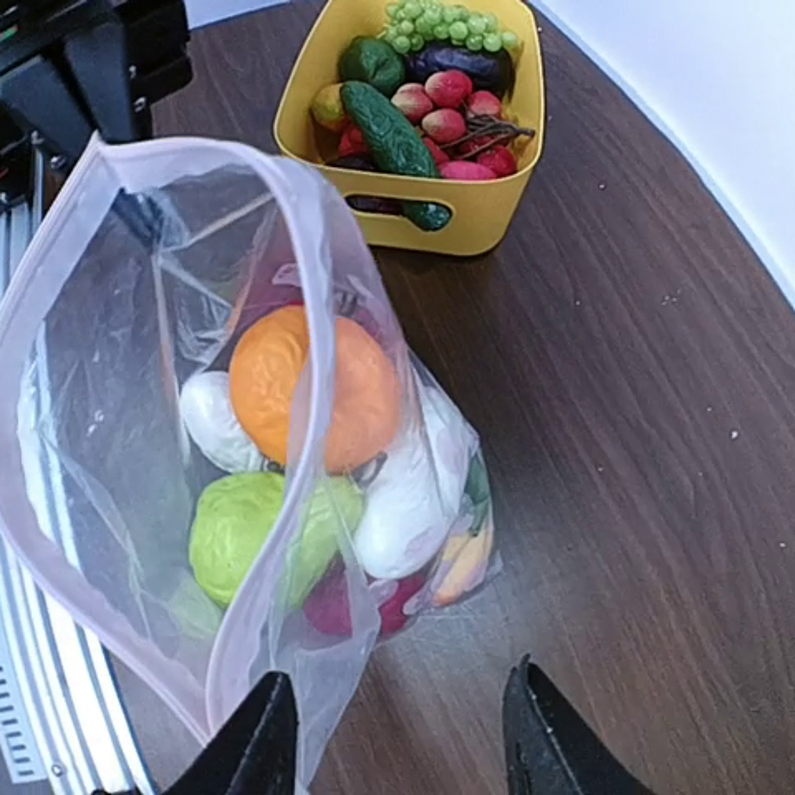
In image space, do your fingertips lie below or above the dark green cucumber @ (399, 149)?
The fingertips appear below the dark green cucumber @ (399, 149) in the picture.
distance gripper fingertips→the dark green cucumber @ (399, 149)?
Close to 39.6 cm.
